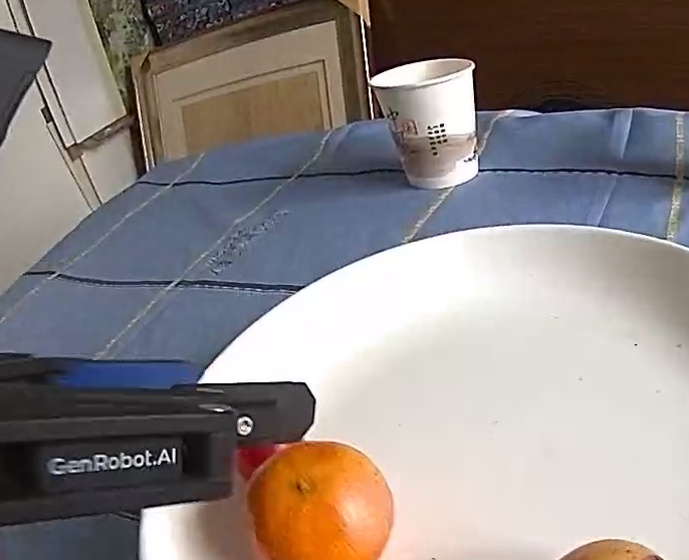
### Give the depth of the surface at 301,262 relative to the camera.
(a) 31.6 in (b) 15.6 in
b

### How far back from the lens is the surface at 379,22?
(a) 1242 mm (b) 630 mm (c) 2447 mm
a

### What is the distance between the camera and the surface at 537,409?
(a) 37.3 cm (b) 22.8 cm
b

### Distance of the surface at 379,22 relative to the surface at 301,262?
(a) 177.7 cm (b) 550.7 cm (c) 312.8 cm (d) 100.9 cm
d

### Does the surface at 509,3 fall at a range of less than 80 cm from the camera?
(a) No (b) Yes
a

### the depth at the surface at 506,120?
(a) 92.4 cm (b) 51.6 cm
b

